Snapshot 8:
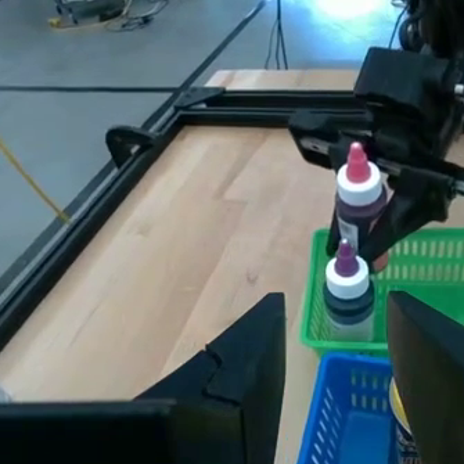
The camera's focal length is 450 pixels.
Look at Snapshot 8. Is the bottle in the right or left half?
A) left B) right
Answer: B
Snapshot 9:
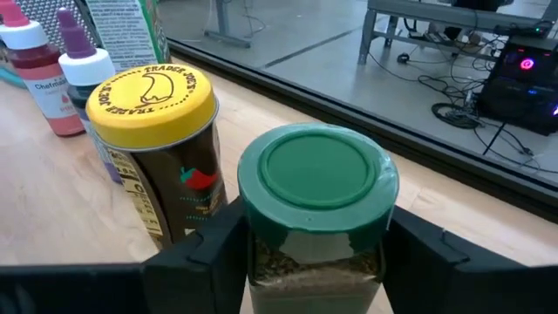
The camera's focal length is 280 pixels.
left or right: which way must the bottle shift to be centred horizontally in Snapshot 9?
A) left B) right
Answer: B
